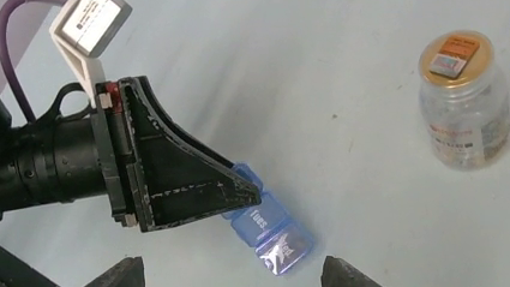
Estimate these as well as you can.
<question>teleop check: sideways distance from claw to the jar at column 463, row 89 (cm)? Tell me briefly.</question>
<answer>Maybe 12.6 centimeters to the right.</answer>
<question>Is the bottle at column 282, row 243 right of the gripper or left of it? Tell me briefly.</question>
<answer>Right, as far as I can tell.</answer>
<question>Give the along-axis distance from the fingertip plane to the gold cap at column 483, row 59. (in cm) Tell me briefly.</question>
<answer>I'd say 14.1 centimeters.</answer>
<question>By how much, and which way, is the gold cap at column 483, row 59 off to the side of the gripper (cm)? Tell me briefly.</question>
<answer>Roughly 13.4 centimeters to the right.</answer>
<question>If the end effector travels 20 centimeters straight along where it's pointed, does it stop short of the bottle at column 282, row 243?</question>
<answer>Nope</answer>
<question>Question for the scene: gripper goes 20 centimeters ahead in its facing direction — is the jar at column 463, row 89 still beyond it?</question>
<answer>Nope</answer>
